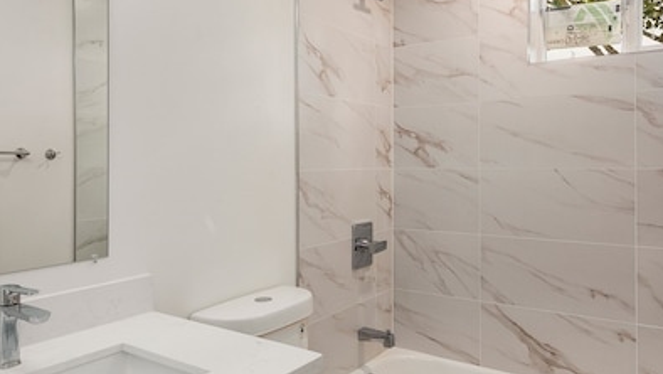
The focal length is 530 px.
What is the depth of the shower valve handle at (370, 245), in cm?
236.7
